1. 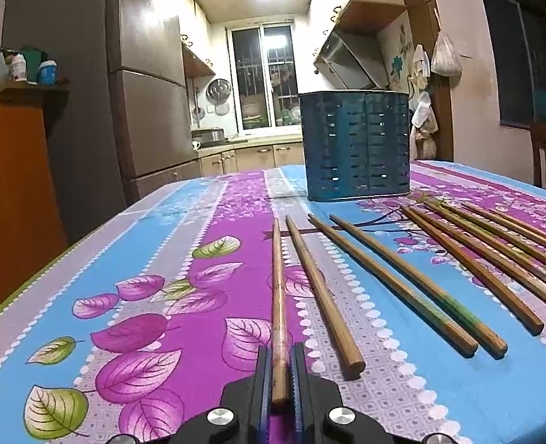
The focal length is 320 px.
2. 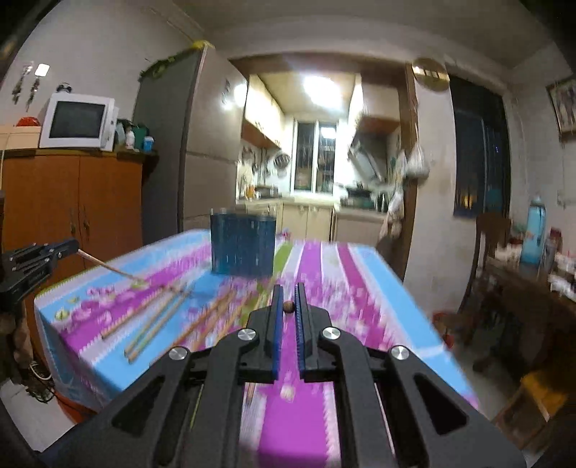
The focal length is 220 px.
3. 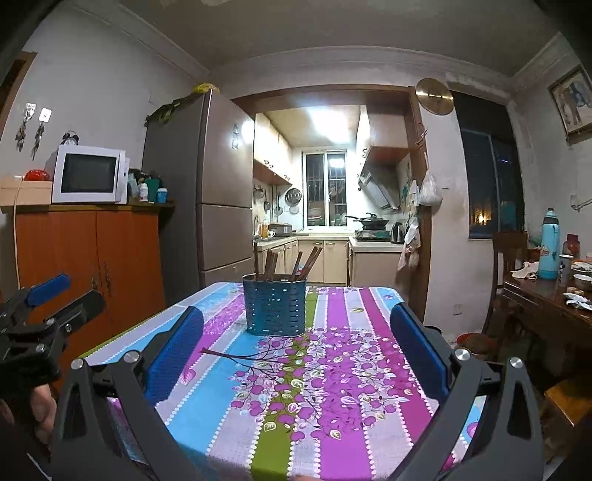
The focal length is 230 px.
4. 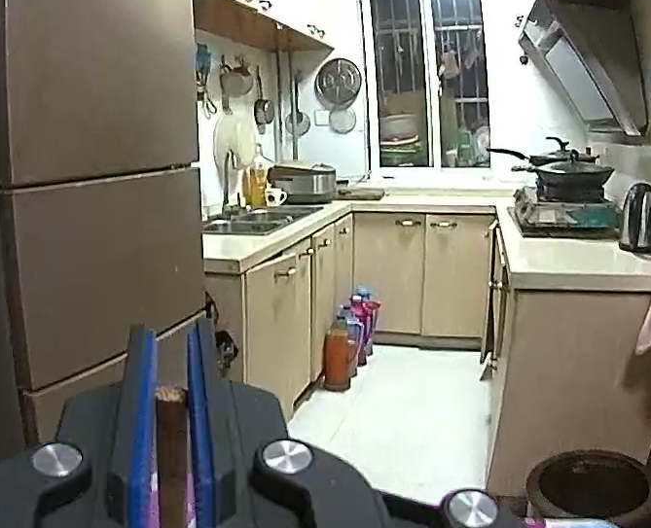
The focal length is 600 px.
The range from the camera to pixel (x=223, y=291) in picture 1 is 20.0 centimeters.
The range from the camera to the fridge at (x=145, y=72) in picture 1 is 94.7 centimeters.
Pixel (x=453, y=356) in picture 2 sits 100.7 centimeters from the camera.
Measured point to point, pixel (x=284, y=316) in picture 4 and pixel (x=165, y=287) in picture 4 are 100.8 centimeters apart.
